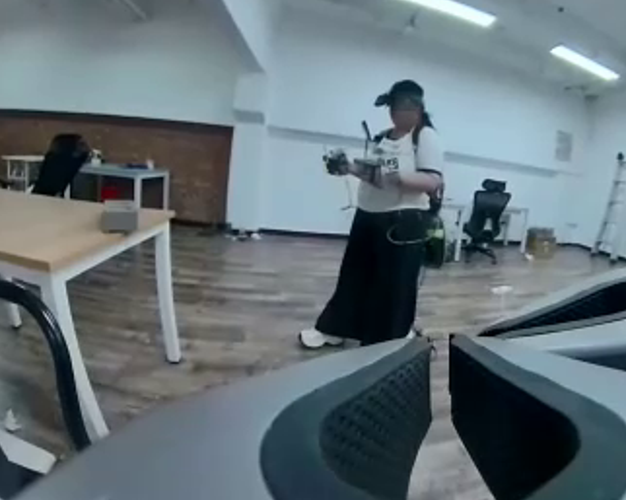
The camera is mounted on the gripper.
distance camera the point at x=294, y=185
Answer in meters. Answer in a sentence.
The depth of the point at x=294, y=185 is 4.24 m.
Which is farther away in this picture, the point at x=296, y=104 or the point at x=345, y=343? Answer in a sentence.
Of the point at x=296, y=104 and the point at x=345, y=343, the one with the larger depth is the point at x=296, y=104.
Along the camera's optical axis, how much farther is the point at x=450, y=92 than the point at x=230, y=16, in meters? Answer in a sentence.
How much farther the point at x=450, y=92 is than the point at x=230, y=16 from the camera: 1.50 m.
